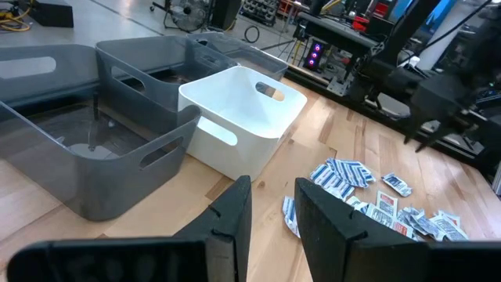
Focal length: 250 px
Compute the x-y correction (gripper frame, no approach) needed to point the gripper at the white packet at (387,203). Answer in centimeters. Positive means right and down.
[20.2, 17.0]
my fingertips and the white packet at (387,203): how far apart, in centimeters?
36.3
